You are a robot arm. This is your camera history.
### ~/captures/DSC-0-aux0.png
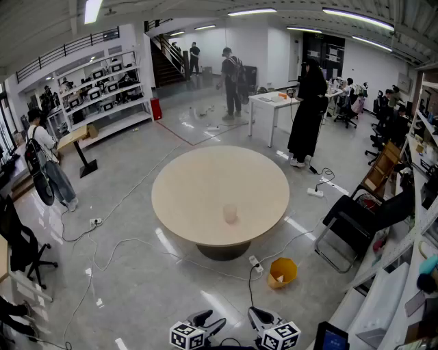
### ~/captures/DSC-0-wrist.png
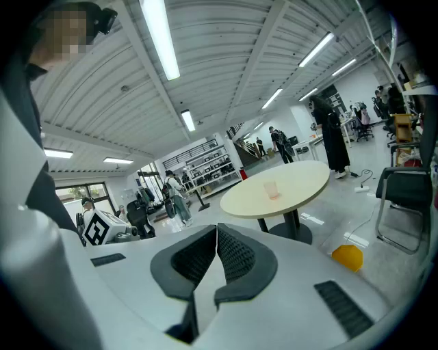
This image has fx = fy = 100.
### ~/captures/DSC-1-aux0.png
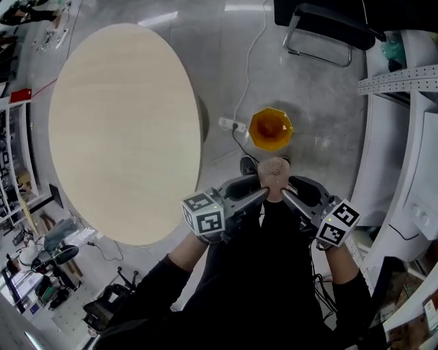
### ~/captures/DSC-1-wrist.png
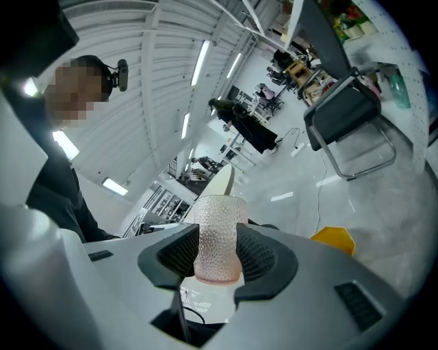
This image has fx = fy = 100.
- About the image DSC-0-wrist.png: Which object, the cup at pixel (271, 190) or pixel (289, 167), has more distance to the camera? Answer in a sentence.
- Pixel (289, 167) is more distant.
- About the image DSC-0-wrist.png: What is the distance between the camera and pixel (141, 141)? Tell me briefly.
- 294 cm or so.
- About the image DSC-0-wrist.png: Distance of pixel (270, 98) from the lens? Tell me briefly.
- Looks like 303 cm.
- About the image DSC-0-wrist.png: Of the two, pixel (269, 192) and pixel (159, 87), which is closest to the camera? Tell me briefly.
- Pixel (269, 192).
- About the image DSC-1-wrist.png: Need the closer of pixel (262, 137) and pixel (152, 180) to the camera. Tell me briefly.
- Pixel (262, 137), by the look of it.
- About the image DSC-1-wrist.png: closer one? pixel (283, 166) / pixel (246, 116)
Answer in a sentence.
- Pixel (283, 166) is nearer.
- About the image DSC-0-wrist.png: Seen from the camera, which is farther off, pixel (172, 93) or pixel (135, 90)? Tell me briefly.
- Pixel (172, 93), by depth.
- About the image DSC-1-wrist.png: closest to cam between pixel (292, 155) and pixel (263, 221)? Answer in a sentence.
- Pixel (263, 221) is closer.
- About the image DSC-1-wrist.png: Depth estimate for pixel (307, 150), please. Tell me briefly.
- Around 103 cm.
